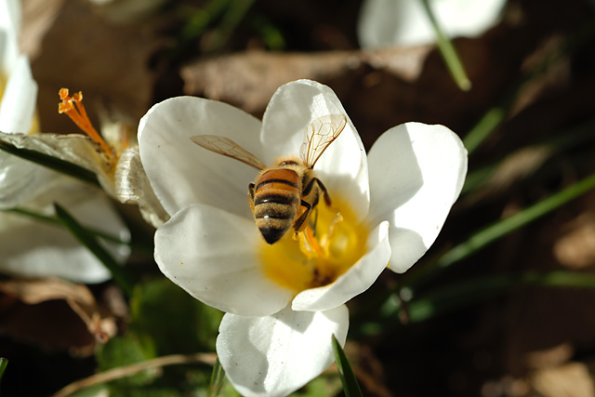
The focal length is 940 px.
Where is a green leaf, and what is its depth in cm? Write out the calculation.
Pixel: (171, 311)
Edge pixels: (132, 297), (214, 340)
Span in the image = sqrt((214 - 132)**2 + (340 - 297)**2) = 93 px
True span ~ 1.1 cm
Depth = focal length * true span / span in the image = 940 * 1.1 / 93 = 11.1 cm
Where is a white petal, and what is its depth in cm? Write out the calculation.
Pixel: (415, 186)
Edge pixels: (400, 271), (424, 125)
Span in the image = sqrt((424 - 400)**2 + (271 - 125)**2) = 148 px
True span ~ 1.5 cm
Depth = focal length * true span / span in the image = 940 * 1.5 / 148 = 9.5 cm
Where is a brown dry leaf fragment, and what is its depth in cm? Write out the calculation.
Pixel: (286, 67)
Edge pixels: (184, 84), (426, 54)
Span in the image = sqrt((426 - 184)**2 + (84 - 54)**2) = 244 px
True span ~ 3.3 cm
Depth = focal length * true span / span in the image = 940 * 3.3 / 244 = 12.7 cm
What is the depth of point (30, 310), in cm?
11.5
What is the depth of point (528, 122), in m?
0.140
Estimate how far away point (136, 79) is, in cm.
12.5
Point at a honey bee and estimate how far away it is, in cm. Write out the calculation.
Pixel: (284, 178)
Edge pixels: (250, 205), (345, 124)
Span in the image = sqrt((345 - 250)**2 + (205 - 124)**2) = 125 px
True span ~ 1.2 cm
Depth = focal length * true span / span in the image = 940 * 1.2 / 125 = 9.0 cm
